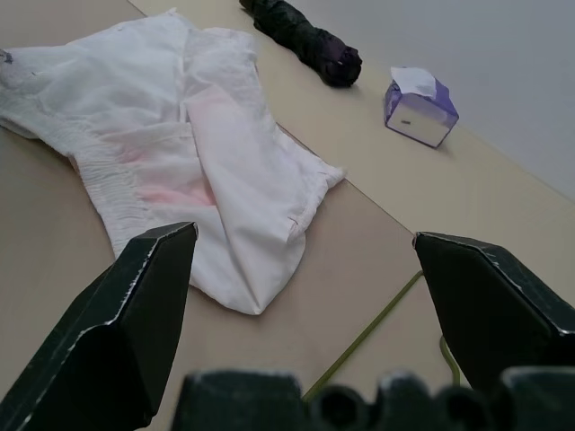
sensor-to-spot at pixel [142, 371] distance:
6.2cm
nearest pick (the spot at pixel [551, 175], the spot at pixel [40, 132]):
the spot at pixel [40, 132]
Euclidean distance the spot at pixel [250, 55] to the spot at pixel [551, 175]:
50.9cm
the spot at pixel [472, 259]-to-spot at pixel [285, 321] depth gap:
16.2cm
